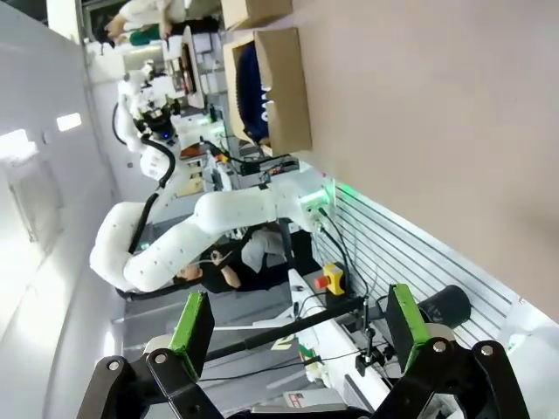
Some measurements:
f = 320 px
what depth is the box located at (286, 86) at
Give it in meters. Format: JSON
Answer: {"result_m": 0.56}
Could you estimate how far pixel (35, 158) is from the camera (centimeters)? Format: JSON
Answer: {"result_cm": 236}
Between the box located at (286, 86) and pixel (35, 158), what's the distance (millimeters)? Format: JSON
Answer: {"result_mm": 2977}
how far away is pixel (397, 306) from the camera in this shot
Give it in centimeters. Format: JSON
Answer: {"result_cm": 12}
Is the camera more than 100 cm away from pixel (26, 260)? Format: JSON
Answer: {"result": true}
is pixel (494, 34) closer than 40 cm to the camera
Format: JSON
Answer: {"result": true}
